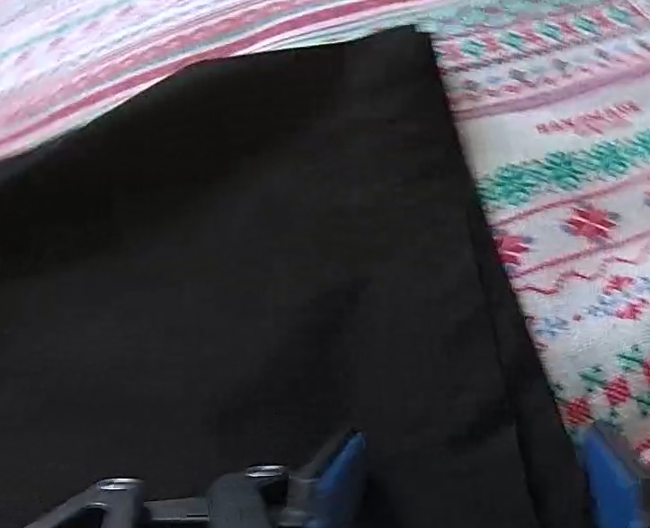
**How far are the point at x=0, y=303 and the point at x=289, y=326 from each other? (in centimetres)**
10.6

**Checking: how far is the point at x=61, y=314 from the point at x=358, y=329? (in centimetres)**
9.4

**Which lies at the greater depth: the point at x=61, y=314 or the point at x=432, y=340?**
point at x=61, y=314

